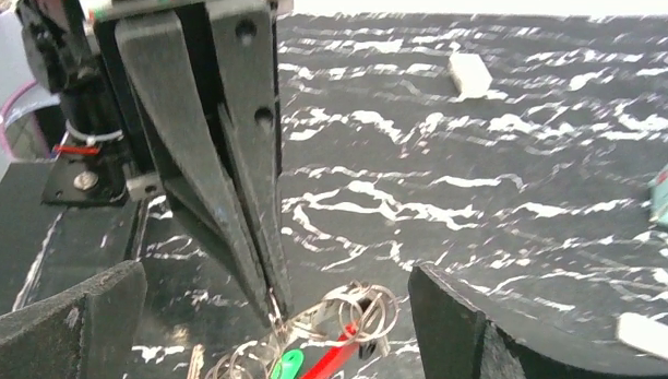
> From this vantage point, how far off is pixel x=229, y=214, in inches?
around 7 inches
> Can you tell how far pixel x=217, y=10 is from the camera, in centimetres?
around 17 centimetres
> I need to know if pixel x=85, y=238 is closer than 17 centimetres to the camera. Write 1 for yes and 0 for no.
0
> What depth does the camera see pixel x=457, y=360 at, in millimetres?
around 107 millimetres
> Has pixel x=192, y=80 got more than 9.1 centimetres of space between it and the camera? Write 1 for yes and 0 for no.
1
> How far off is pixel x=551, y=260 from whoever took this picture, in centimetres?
around 39 centimetres
